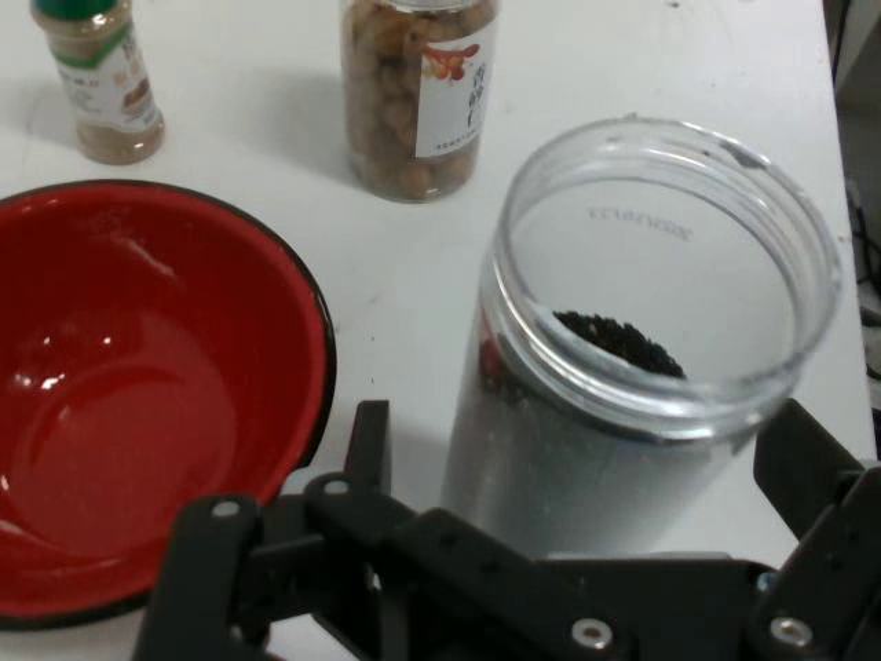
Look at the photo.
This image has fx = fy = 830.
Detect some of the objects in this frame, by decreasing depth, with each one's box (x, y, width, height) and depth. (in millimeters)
- spice bottle: [32, 0, 132, 165]; 331 mm
- red bowl: [0, 182, 336, 446]; 322 mm
- jar of brown nuts: [341, 0, 159, 201]; 322 mm

